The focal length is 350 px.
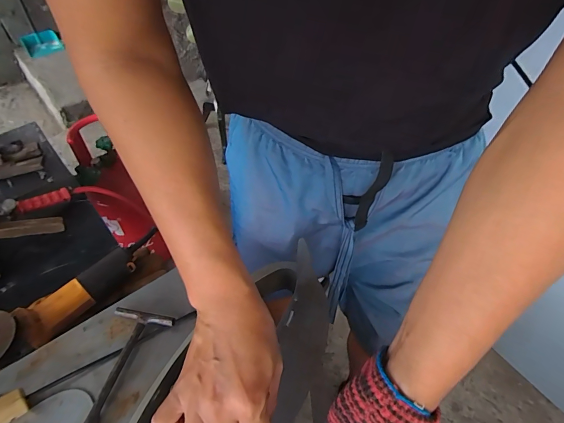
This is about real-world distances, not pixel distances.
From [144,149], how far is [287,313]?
256 millimetres

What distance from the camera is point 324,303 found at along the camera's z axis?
0.440 m

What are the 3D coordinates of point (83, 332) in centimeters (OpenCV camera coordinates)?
(-24.3, 14.9, 41.3)

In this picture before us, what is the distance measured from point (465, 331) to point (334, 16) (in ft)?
0.719

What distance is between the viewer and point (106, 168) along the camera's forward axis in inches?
41.56

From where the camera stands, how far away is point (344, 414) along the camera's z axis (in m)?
0.265

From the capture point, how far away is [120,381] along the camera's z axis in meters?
0.381

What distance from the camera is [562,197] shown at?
0.223 m

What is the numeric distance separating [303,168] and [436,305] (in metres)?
0.252

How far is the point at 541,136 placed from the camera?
0.232 m

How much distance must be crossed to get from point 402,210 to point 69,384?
455mm

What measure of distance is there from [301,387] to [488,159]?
288mm

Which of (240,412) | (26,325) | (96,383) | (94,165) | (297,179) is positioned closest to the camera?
(240,412)

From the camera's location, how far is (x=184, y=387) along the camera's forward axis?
28.4 cm

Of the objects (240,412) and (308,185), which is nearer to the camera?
(240,412)

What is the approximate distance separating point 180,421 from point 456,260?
0.836 ft

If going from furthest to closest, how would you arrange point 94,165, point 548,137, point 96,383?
1. point 94,165
2. point 96,383
3. point 548,137

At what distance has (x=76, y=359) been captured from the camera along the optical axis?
394 millimetres

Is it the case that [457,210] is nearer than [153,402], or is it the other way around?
[457,210]

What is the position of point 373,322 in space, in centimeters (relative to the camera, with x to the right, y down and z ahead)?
(15.2, 18.5, 59.0)

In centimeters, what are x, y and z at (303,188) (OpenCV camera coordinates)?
(2.9, -3.1, 47.0)

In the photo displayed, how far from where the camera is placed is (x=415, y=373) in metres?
0.252

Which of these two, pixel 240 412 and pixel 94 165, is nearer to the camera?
pixel 240 412
